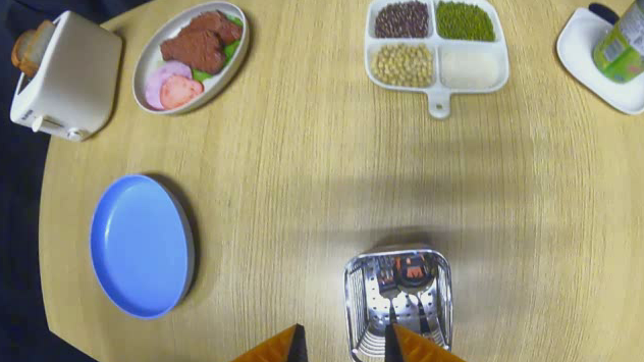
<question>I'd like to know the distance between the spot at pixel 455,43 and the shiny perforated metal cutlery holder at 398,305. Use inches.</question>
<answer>11.9</answer>
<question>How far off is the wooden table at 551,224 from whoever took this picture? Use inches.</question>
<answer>10.2</answer>
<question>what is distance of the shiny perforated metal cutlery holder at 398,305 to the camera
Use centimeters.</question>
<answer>27.8</answer>
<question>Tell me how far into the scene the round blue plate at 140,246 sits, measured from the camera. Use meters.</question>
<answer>0.394</answer>
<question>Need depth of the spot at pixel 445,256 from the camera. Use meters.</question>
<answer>0.288</answer>
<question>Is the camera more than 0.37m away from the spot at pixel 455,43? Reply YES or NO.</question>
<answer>NO.</answer>
